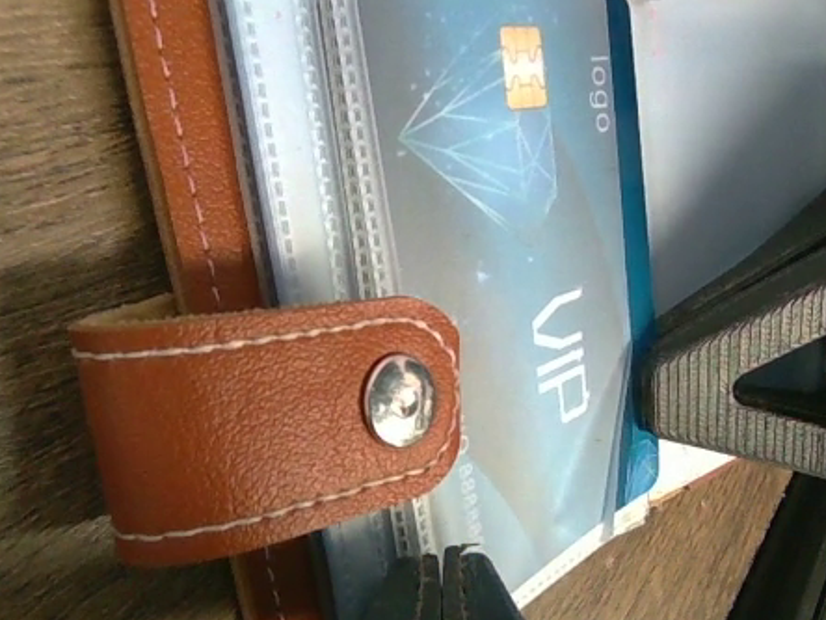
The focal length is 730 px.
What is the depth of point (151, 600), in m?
0.076
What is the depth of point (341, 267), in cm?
8.4
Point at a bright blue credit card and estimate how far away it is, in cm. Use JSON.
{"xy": [490, 77], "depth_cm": 9.6}
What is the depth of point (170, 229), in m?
0.074
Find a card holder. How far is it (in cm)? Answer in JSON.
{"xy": [237, 447], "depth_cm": 6.4}
